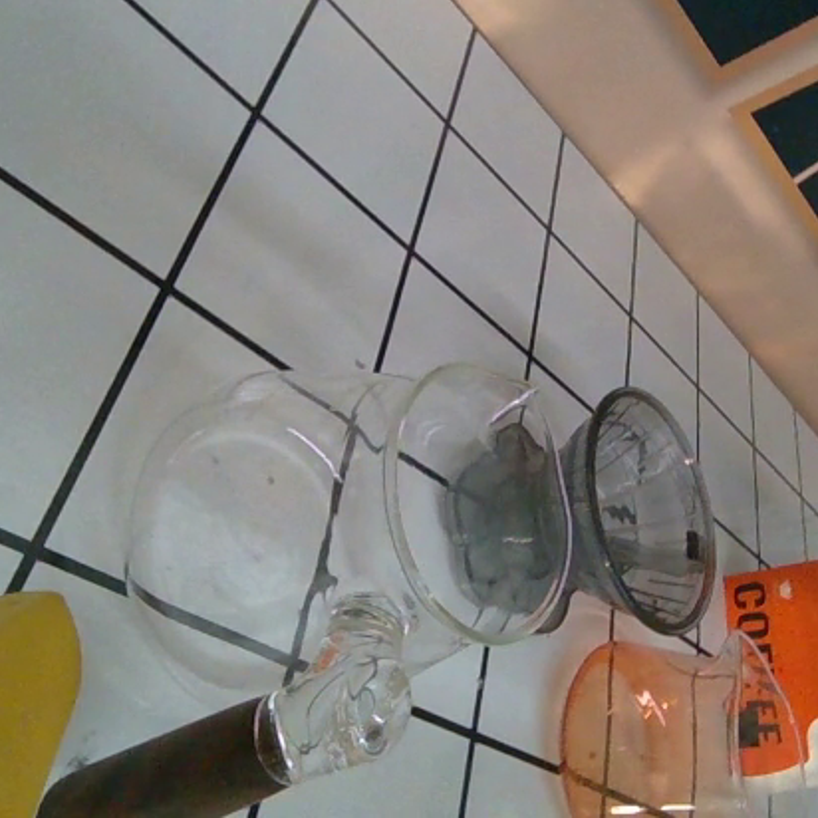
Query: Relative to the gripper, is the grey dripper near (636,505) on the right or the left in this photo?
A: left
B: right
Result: B
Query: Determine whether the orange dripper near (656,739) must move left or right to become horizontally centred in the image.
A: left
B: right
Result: A
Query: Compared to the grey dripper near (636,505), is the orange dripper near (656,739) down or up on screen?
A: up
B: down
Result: B
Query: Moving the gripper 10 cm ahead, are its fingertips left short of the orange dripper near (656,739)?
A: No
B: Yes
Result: B
